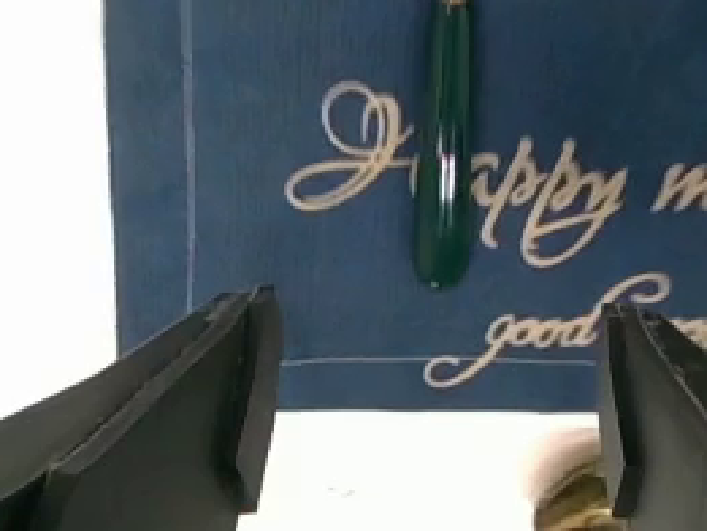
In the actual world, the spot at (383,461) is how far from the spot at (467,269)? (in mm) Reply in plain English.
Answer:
Straight line: 77 millimeters.
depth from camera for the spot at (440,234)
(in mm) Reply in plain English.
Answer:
Close to 288 millimeters.
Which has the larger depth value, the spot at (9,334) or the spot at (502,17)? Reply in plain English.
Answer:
The spot at (9,334).
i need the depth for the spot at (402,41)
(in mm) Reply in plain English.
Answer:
Close to 264 millimeters.
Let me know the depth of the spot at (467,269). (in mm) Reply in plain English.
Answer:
About 297 millimeters from the camera.
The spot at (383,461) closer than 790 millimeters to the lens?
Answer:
yes
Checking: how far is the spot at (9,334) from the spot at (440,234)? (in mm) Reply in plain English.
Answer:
I get 126 millimeters.
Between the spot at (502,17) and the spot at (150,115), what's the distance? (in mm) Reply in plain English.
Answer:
About 92 millimeters.
